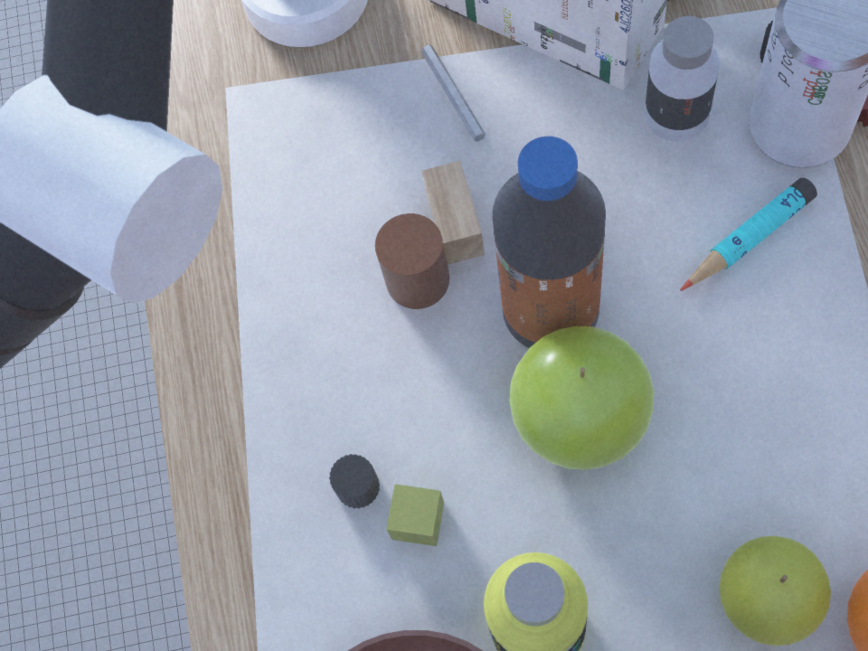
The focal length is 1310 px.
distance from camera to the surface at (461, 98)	0.89 metres
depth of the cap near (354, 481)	0.78 metres
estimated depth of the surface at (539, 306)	0.75 metres
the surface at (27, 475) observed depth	1.56 metres
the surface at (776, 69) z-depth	0.78 metres
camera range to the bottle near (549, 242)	0.69 metres
